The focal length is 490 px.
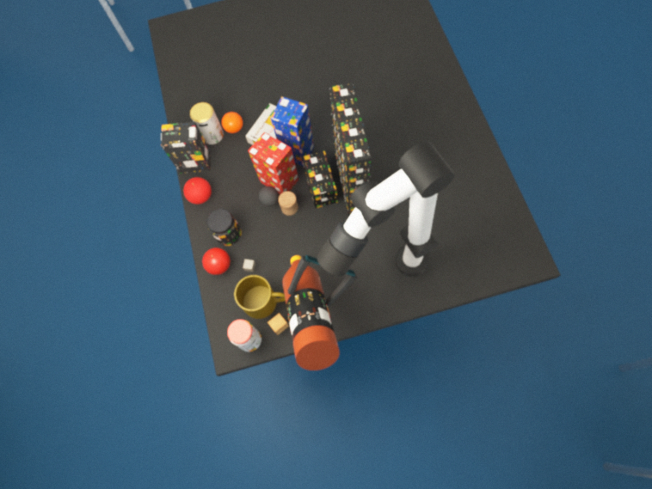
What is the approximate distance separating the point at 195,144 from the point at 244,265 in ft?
1.15

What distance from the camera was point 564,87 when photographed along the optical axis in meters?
2.42

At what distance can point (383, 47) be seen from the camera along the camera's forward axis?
1.56 meters

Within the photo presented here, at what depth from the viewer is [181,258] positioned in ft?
7.30

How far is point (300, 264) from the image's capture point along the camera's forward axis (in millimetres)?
1021

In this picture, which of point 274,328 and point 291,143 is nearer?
point 274,328

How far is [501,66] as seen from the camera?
248.9 cm

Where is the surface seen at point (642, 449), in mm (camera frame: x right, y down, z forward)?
(1187, 767, 1844)

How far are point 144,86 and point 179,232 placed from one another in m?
0.88

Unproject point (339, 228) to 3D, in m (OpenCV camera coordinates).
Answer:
(0.026, -0.033, 0.987)

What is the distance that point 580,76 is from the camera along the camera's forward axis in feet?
8.00

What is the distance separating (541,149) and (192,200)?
1.71m

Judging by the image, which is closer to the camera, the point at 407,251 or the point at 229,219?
the point at 407,251

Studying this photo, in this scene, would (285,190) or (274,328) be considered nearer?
(274,328)

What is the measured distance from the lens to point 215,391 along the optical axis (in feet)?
6.59

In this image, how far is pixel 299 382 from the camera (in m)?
2.00

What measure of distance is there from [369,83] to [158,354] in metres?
1.40
